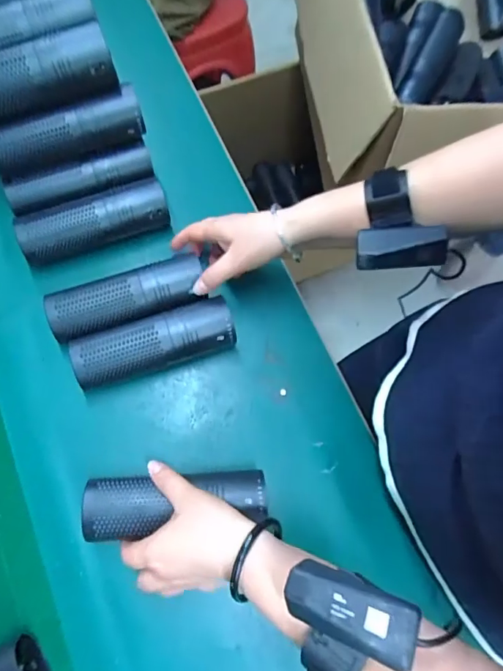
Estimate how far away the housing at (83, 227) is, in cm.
53.1
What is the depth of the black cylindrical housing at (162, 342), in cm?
47.5
